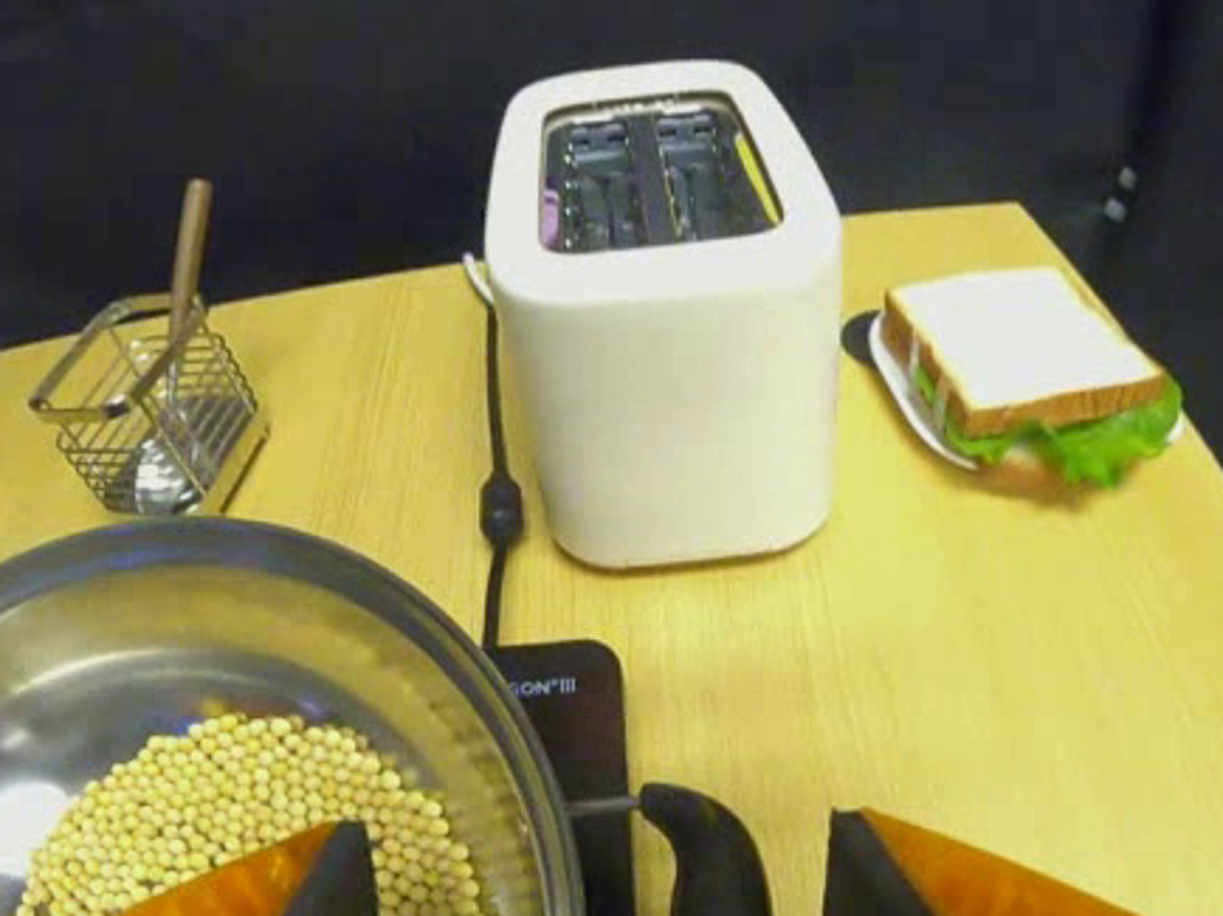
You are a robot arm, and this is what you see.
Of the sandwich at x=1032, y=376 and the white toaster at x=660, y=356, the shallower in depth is the white toaster.
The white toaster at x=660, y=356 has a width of 4.5 inches.
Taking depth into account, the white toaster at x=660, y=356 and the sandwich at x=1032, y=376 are 7.1 inches apart.
